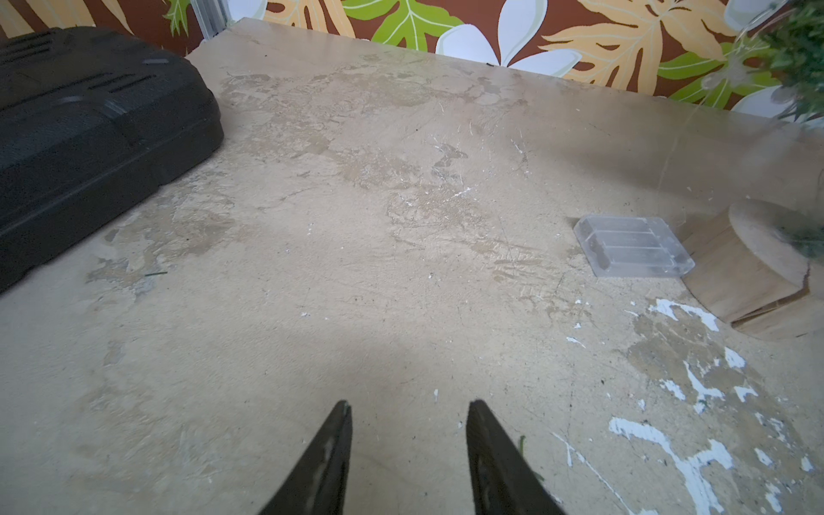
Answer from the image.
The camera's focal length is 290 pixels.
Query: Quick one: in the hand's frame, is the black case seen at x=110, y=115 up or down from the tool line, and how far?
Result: The up/down offset of the black case seen at x=110, y=115 from the tool axis, in the tool frame, is 79 millimetres up.
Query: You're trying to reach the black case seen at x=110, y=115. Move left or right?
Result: Relative to my fingers, the black case seen at x=110, y=115 is on my left.
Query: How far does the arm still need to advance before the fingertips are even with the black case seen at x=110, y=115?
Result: Along the gripper's pointing direction, the black case seen at x=110, y=115 lies ahead of the fingertips by 143 millimetres.
